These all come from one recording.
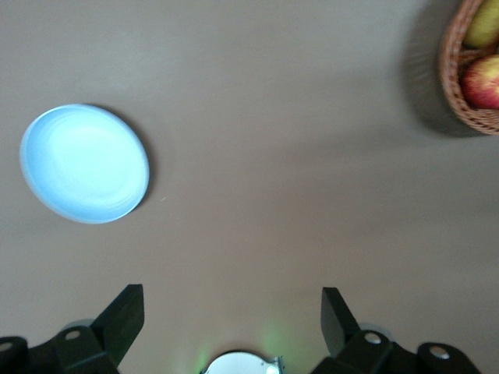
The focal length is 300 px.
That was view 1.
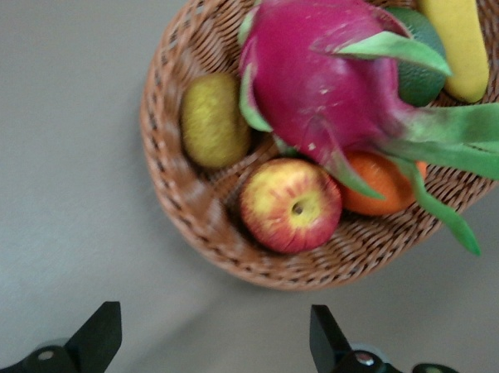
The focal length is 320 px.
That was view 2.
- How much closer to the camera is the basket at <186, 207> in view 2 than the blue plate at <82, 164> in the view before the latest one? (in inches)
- 11.3 inches
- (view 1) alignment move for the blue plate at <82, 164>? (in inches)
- Left by 10.8 inches; up by 3.0 inches
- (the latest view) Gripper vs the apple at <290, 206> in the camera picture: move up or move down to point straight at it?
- Up
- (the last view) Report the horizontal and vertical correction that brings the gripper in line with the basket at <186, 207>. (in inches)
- Left by 0.9 inches; up by 2.1 inches
